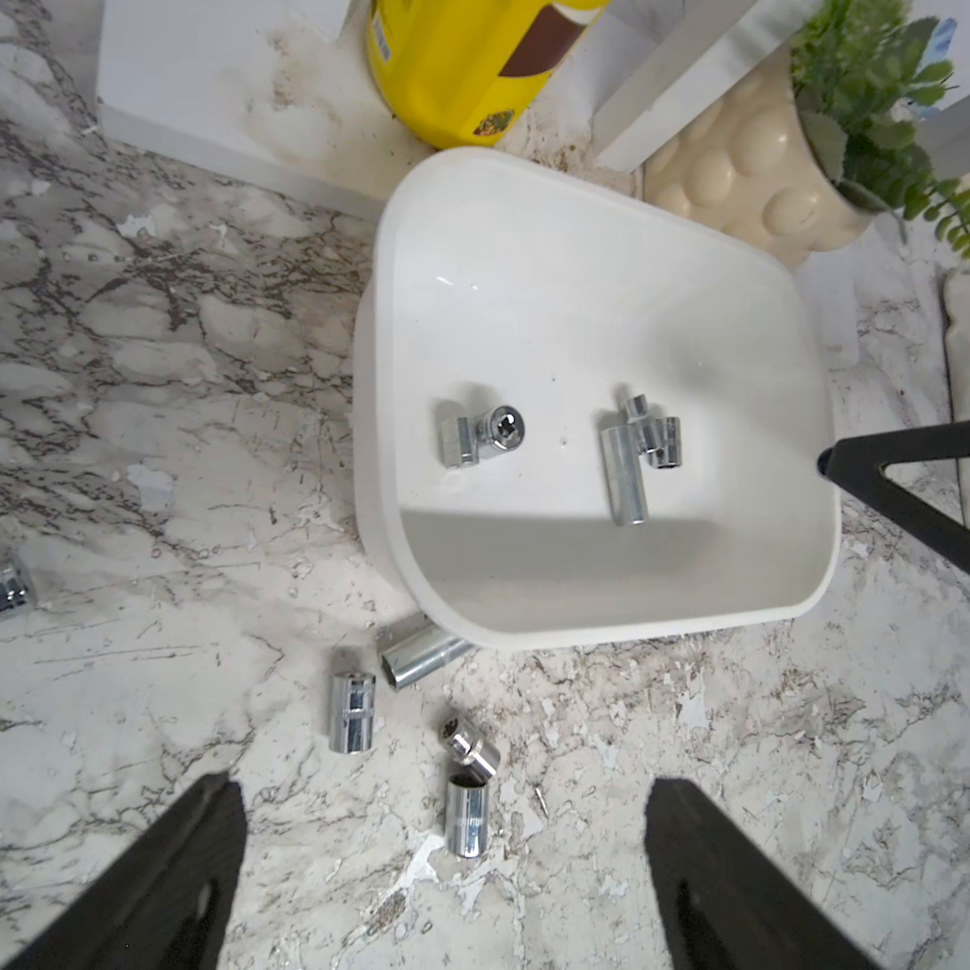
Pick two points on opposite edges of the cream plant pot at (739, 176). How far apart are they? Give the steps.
Physical size ≈ 8.2 cm
Opposite edges: (709, 107), (789, 266)
Apparent size = √((789 - 709)² + (266 - 107)²) = 178 px
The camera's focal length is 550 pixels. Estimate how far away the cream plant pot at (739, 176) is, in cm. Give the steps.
Depth = focal length · physical size / apparent size = 550 · 8.2 / 178 = 25.3 cm
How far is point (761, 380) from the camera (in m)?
0.30
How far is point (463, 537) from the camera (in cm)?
24.6
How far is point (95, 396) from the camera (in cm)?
18.9
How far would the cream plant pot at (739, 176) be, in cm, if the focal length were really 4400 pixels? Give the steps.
Depth = focal length · physical size / apparent size = 4400 · 8.2 / 178 = 202.7 cm
